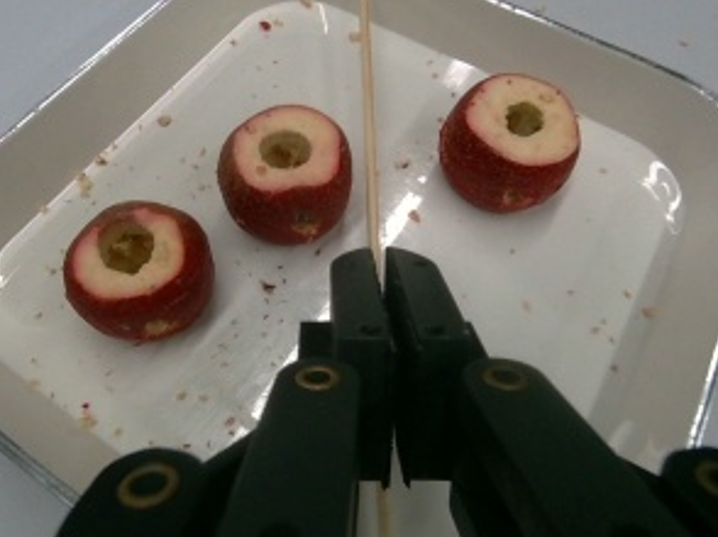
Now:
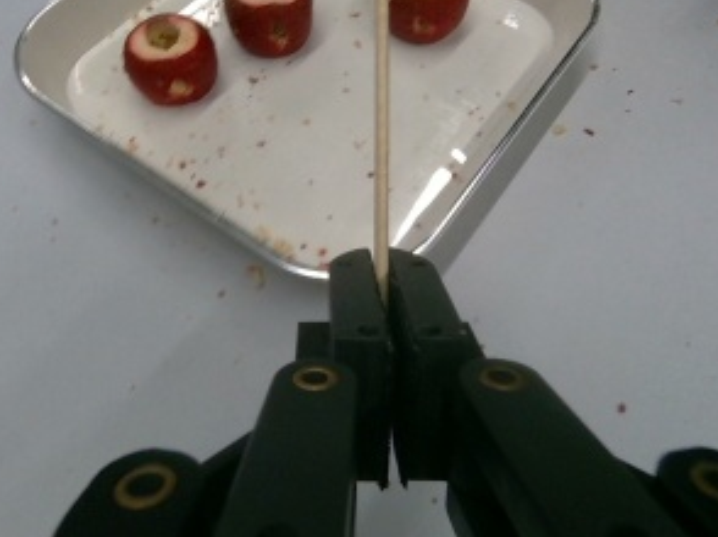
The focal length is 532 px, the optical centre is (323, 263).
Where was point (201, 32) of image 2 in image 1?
[188, 237]
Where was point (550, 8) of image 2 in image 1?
[673, 150]
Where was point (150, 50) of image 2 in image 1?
[107, 276]
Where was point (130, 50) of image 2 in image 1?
[76, 277]
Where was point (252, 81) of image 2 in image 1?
[267, 289]
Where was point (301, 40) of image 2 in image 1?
[335, 221]
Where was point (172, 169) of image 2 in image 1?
hidden
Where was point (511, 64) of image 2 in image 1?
[635, 241]
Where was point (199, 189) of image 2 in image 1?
hidden
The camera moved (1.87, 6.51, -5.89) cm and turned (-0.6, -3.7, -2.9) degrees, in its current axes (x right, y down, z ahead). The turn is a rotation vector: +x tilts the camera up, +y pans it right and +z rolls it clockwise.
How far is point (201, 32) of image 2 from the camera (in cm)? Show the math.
Match in image 1: (188, 237)
Lens distortion: small
Without the rotation = (188, 237) rotated by (0.6, 3.7, 2.9) degrees = (226, 226)
Shift in y = 226 - 32 = 194 px
Pixels from centre = 226 - 263 = -37 px
Depth = (focal length * move down - pixels from centre * move ahead) / shift = (532 * 6.51 - (-37) * (-5.89)) / 194 = (3463.32 - 217.93) / 194 = 3245.39 / 194 = 16.7 cm
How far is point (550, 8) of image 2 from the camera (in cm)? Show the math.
Match in image 1: (673, 150)
Lens distortion: small
Without the rotation = (673, 150) rotated by (0.6, 3.7, 2.9) degrees = (731, 158)
Shift in x = 731 - 550 = 181 px
Pixels from centre = 731 - 323 = 408 px
Depth = (focal length * move right - pixels from centre * move ahead) / shift = (532 * 1.87 - 408 * (-5.89)) / 181 = (994.84 - (-2403.12)) / 181 = 3397.96 / 181 = 18.8 cm
